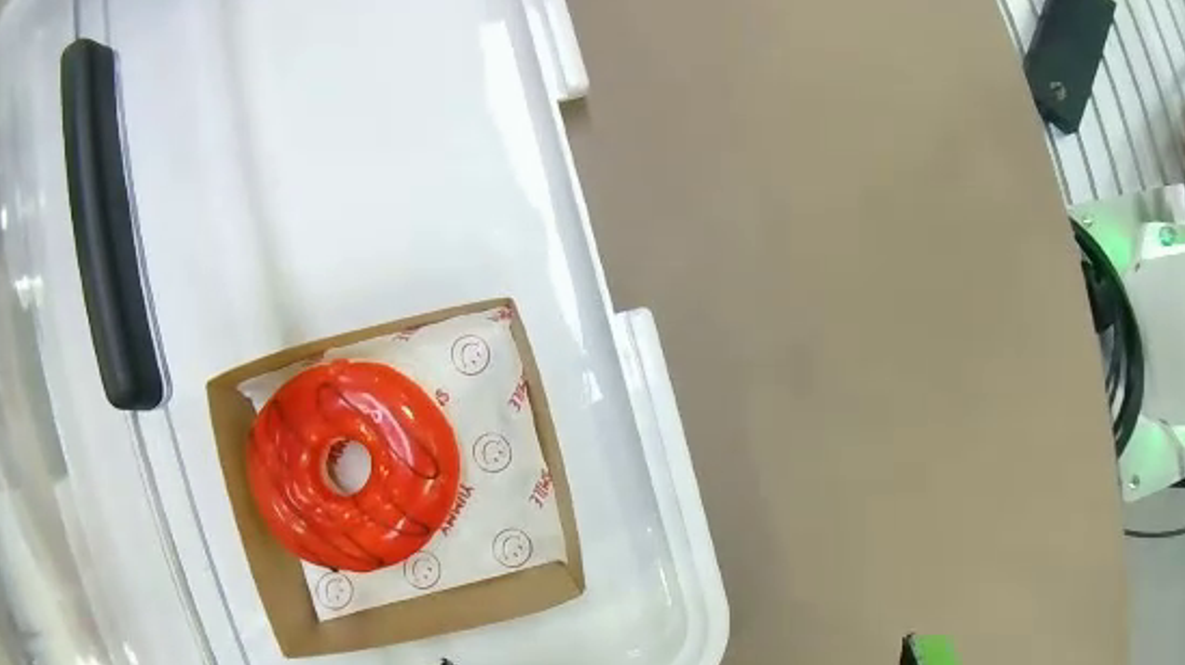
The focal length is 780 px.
The red donut seen at (337, 404) measures 9.0 cm across.
